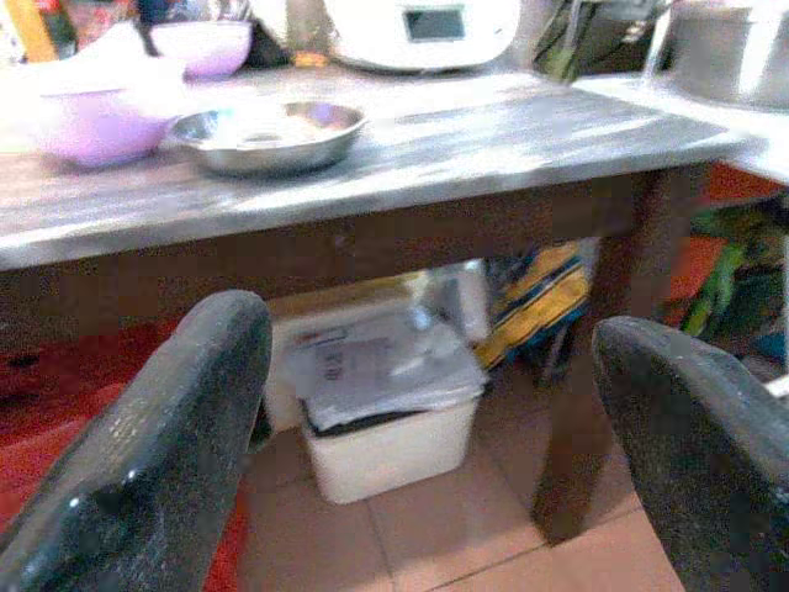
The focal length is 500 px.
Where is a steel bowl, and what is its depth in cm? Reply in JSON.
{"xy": [269, 148], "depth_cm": 35.1}
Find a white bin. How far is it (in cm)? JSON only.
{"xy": [371, 461], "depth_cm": 91.3}
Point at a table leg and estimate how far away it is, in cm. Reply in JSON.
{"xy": [634, 262], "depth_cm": 54.5}
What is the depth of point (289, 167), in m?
0.369
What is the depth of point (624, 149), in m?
0.436
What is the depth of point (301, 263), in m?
0.402
